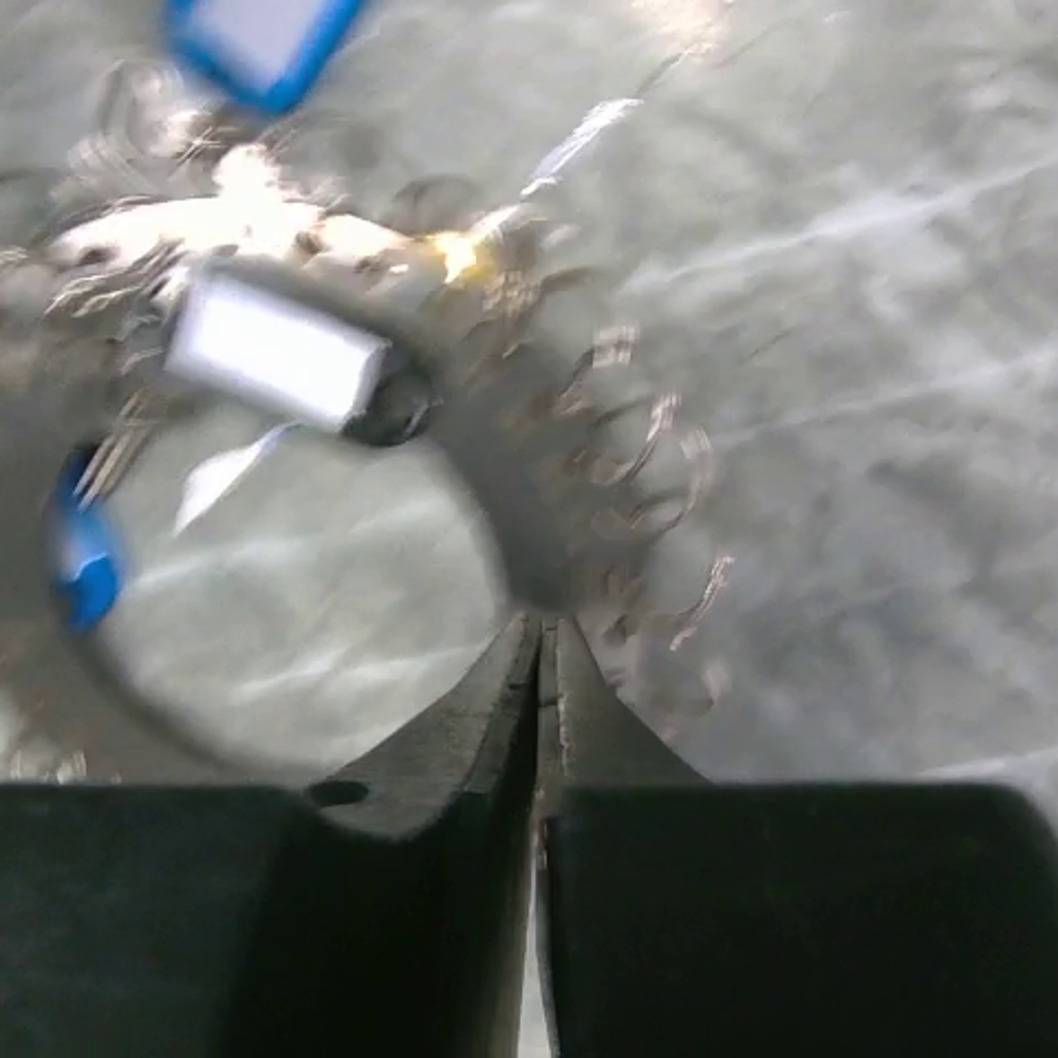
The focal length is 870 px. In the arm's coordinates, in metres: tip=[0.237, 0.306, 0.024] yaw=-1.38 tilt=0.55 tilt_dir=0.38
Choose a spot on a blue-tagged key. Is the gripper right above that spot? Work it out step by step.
Blue-tagged key: pixel (87, 545)
Spot straight below the gripper: (552, 599)
Gap right in the picture ≈ -0.092 m
Gap up in the picture ≈ 0.008 m
Picture right, in the arm's axes = (cos(yaw), sin(yaw)) = (cos(-1.38), sin(-1.38)) = (0.190, -0.982)
Picture up, in the arm's axes = (-sin(yaw), cos(yaw)) = (0.982, 0.190)
Move = gap right × picture right + gap up × picture up = -0.092 × (0.190, -0.982) + 0.008 × (0.982, 0.190) = (-0.010, 0.092) m
Target = tip + move = (0.237, 0.306) + (-0.010, 0.092) = (0.227, 0.398) m
Distance to move = √((-0.010)² + 0.092²) = 0.093 m
Lined up (within 0.02 m)? 0.093 ≥ 0.02, so no
